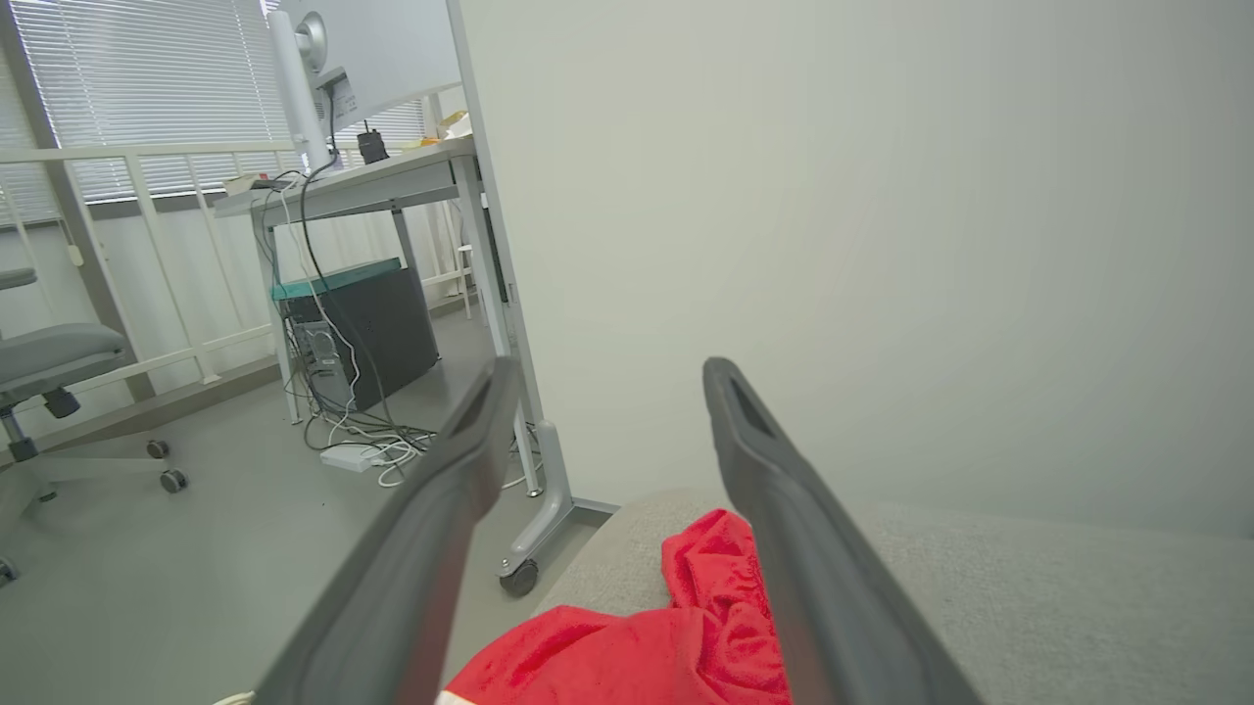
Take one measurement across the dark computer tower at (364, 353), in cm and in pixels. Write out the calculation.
Physical size ≈ 50.0 cm
Endpoints: (343, 271), (377, 403)
Apparent size = √((377 − 343)² + (403 − 271)²) = 136 px
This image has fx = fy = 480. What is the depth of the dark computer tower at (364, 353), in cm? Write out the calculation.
Distance = focal length × physical size / apparent size = 480 × 50.0 / 136 = 176.5 cm
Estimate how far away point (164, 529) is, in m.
1.233
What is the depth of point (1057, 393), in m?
0.527
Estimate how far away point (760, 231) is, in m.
0.619
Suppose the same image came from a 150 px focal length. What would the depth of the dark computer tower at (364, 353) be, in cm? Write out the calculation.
Distance = focal length × physical size / apparent size = 150 × 50.0 / 136 = 55.1 cm
